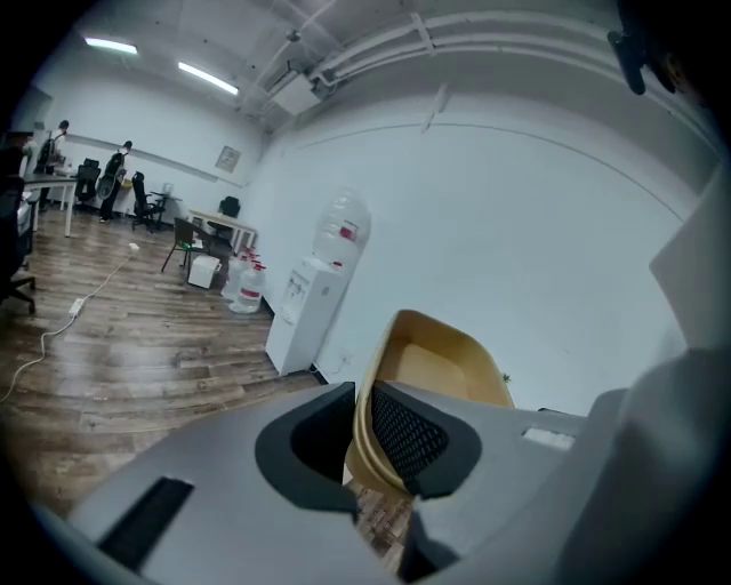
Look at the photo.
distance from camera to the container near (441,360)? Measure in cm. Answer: about 17.3cm
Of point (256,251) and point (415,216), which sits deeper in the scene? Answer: point (256,251)
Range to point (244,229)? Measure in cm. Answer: about 236.5cm
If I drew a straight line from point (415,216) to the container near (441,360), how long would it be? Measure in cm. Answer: about 104.3cm
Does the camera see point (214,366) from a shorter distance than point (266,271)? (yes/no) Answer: yes
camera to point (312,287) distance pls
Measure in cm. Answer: about 105.6cm
